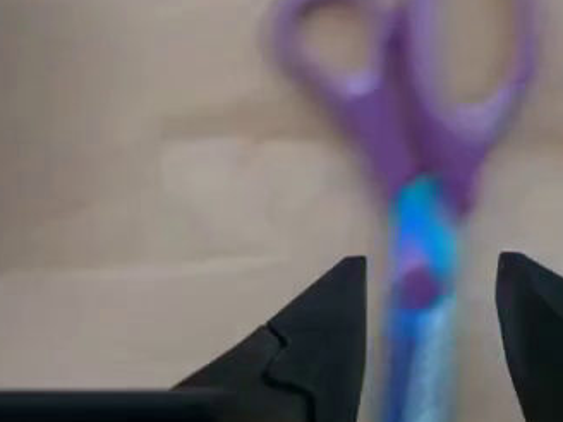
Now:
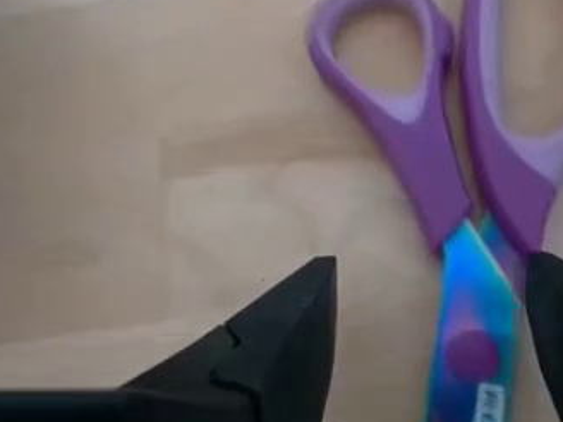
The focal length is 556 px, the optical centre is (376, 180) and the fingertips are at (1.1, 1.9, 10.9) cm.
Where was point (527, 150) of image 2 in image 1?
[456, 129]
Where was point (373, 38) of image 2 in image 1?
[326, 28]
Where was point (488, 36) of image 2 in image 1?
[424, 29]
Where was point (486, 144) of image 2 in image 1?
[423, 125]
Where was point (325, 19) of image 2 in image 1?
[286, 11]
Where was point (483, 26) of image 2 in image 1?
[419, 20]
